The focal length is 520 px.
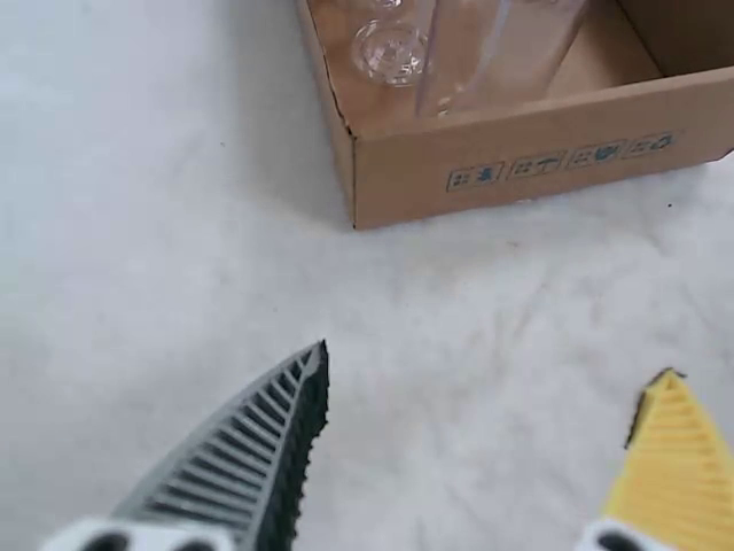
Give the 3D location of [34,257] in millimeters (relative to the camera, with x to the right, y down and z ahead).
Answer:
(-113, -4, 183)

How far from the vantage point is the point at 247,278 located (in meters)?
0.182

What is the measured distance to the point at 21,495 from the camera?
0.154 meters

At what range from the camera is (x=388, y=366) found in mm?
172

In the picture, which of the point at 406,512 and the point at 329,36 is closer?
the point at 406,512

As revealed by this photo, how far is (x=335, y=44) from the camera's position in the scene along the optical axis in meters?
0.217

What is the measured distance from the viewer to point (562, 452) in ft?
0.537

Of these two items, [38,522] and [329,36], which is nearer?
[38,522]

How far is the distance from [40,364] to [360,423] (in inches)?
4.15

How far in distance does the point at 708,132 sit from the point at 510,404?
0.116 metres

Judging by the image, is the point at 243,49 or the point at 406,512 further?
the point at 243,49

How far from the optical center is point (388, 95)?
0.208 metres

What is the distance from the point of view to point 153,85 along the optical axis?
211 mm

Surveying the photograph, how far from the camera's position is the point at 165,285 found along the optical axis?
0.589ft

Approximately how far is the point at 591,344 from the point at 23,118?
0.225 metres

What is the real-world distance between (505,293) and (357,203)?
62 mm

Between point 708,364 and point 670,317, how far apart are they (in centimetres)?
1.9

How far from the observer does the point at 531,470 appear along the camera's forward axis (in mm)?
162

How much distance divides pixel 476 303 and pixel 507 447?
0.156ft

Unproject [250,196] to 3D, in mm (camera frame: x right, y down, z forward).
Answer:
(-40, -28, 196)

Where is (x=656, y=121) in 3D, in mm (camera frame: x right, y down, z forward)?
(95, -47, 165)
